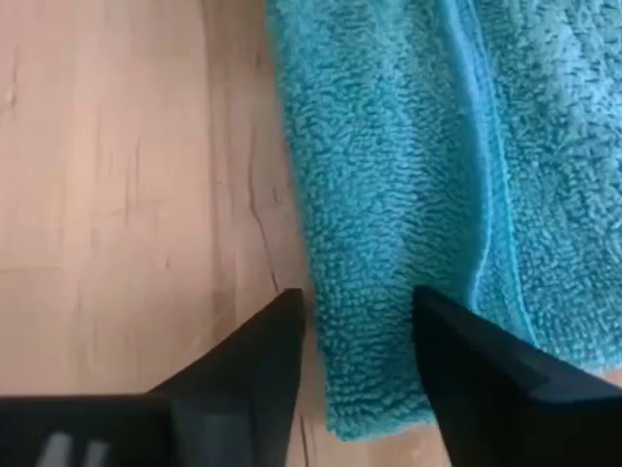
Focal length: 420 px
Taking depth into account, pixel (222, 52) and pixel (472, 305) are 9.7 cm apart.
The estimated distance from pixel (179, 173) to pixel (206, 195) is 1.0 cm.
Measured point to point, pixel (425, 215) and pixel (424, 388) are 4.2 cm apart.
